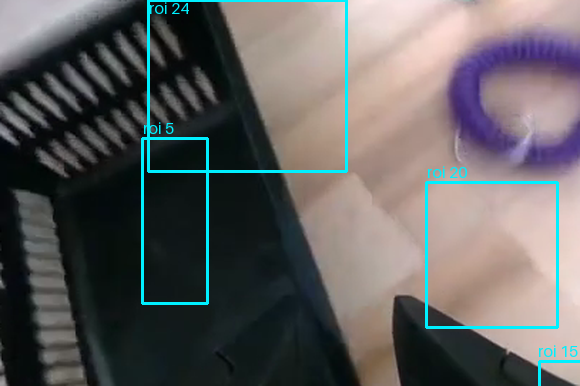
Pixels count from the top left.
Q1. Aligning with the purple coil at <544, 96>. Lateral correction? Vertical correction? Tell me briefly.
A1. Adjust 0.069 m to the right and 0.048 m up.

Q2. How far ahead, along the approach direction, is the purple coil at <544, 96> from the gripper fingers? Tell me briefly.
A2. Approx. 0.065 m.

